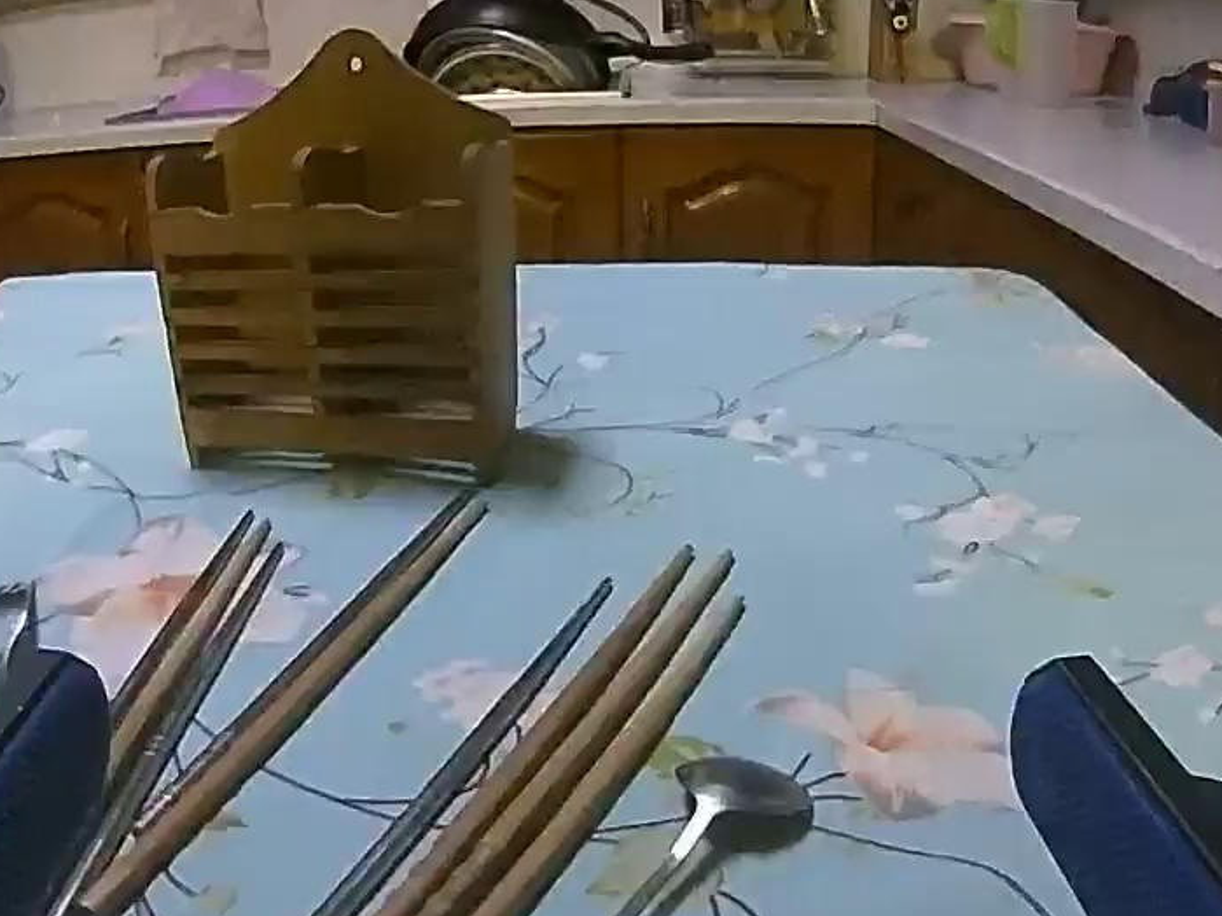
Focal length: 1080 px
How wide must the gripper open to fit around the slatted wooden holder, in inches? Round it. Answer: 6
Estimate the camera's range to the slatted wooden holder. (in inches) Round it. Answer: 17
